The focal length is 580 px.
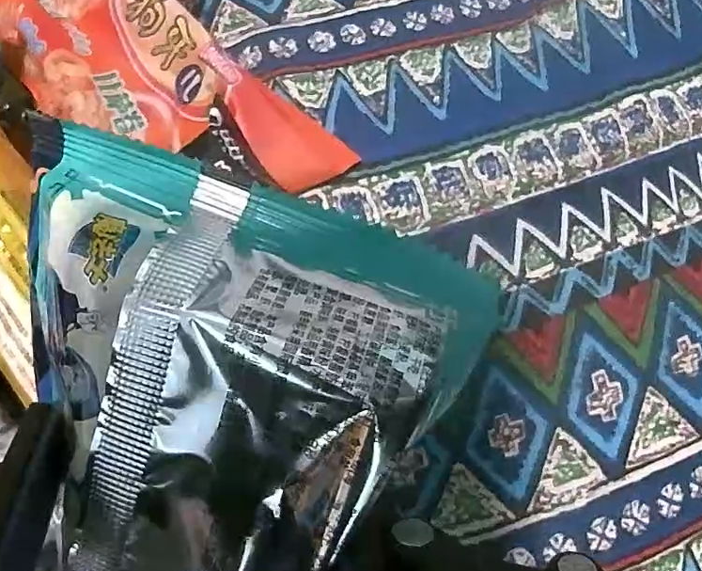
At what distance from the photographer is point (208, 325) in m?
0.086

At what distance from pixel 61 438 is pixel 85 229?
3.8cm

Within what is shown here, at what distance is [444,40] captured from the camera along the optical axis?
229 millimetres

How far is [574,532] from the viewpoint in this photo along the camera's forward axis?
0.160 meters

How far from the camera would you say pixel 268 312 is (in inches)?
3.54

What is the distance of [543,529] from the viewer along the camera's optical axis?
16.1 cm

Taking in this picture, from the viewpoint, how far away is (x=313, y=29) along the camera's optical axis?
0.230m

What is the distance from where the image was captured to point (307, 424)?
0.279ft

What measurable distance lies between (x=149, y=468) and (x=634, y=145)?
8.19 inches

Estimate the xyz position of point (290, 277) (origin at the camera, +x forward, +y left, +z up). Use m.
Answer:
(0.096, 0.010, 0.001)

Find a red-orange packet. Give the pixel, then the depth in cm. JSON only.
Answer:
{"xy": [137, 63], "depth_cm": 19.8}

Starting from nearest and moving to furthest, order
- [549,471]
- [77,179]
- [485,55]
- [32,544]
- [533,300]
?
[32,544] < [77,179] < [549,471] < [533,300] < [485,55]

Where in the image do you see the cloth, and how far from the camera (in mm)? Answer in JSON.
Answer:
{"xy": [664, 232], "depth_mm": 194}

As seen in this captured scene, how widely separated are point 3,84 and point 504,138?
19.6 cm

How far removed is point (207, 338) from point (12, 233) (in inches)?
3.26

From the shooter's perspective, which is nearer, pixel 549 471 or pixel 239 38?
pixel 549 471

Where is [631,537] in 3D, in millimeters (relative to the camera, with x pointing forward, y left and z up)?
(157, -95, -76)

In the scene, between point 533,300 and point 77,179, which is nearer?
point 77,179

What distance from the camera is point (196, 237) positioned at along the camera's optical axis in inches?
3.78
